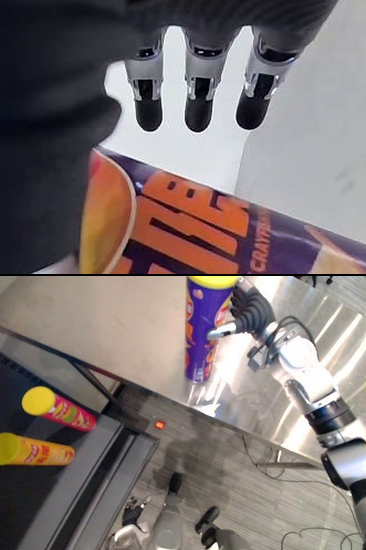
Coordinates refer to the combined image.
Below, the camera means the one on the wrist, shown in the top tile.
The photo places the spot at x=147, y=79 at a depth of 155 mm.
The depth of the spot at x=27, y=142 is 48 mm.
Along the camera's viewing axis, the spot at x=98, y=34 is 53 mm out.
Of the spot at x=253, y=74 and the spot at x=277, y=36, the lower depth value goes to the spot at x=277, y=36.
Along the camera's viewing axis, the spot at x=41, y=213 is 52 mm out.
